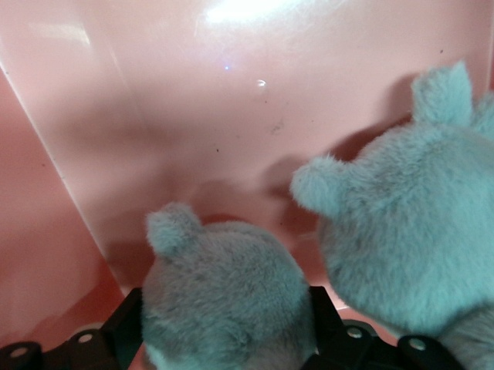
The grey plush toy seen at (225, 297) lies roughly 0.05 m from the fingertips.
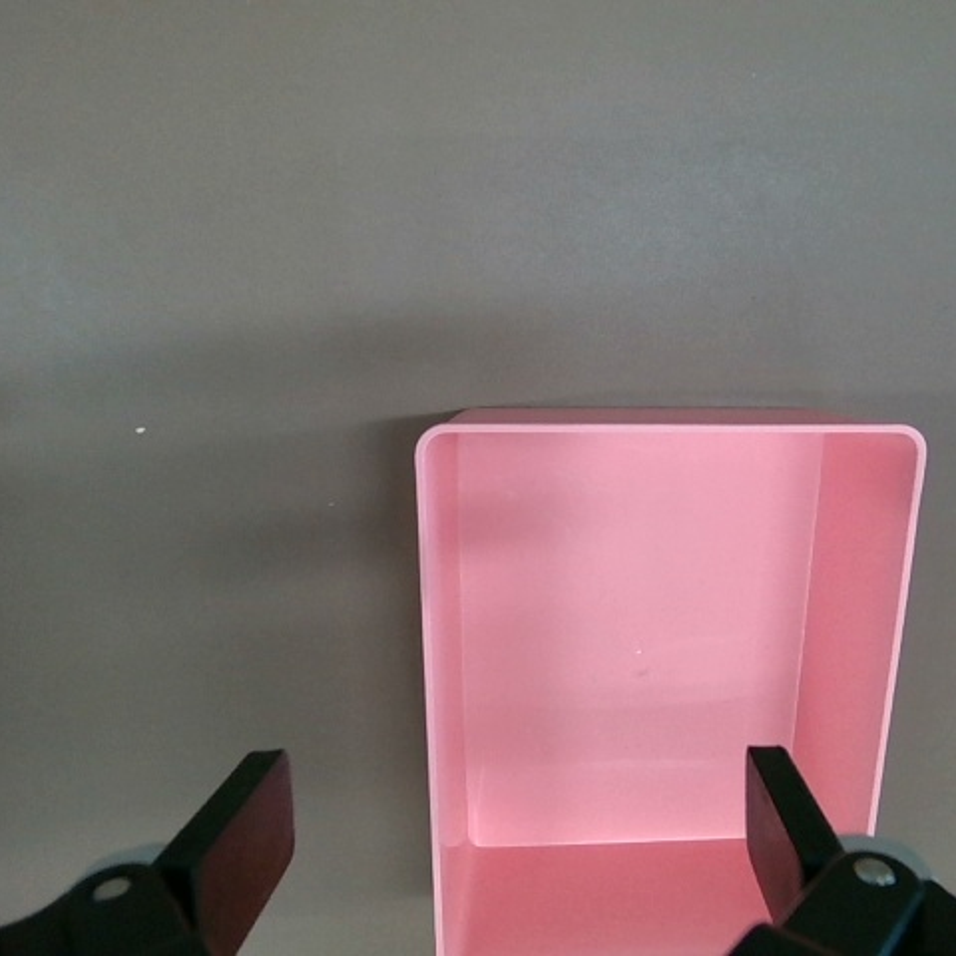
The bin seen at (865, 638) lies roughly 0.31 m from the fingertips.
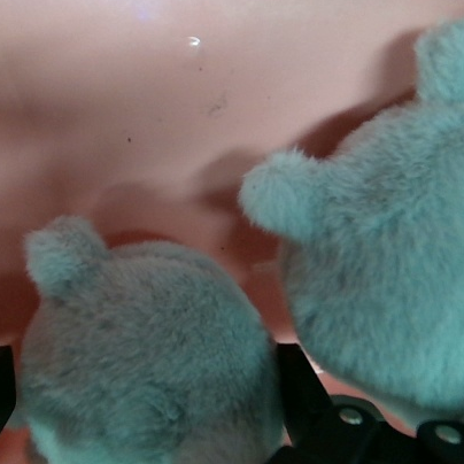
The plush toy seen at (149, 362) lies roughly 0.05 m from the fingertips.
